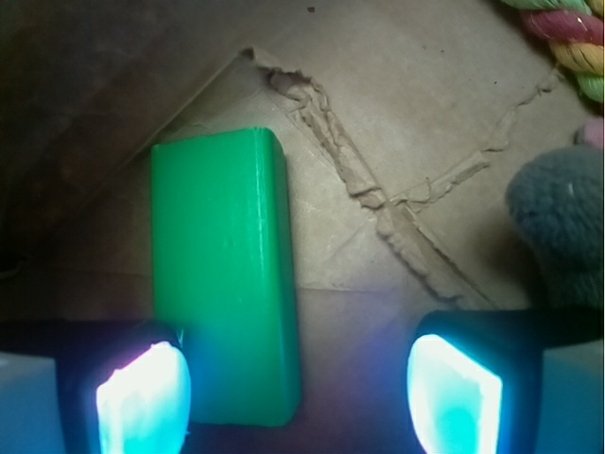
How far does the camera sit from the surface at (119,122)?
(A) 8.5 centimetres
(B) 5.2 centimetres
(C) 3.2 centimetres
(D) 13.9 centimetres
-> A
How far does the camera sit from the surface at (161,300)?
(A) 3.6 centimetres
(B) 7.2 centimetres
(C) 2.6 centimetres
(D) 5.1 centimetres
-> B
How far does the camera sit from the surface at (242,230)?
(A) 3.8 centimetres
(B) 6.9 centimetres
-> B
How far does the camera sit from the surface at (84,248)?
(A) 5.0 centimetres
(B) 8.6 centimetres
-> B
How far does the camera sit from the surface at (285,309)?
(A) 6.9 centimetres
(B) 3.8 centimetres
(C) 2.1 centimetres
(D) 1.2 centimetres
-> A
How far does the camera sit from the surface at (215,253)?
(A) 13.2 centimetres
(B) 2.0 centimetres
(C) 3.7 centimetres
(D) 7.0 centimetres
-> D
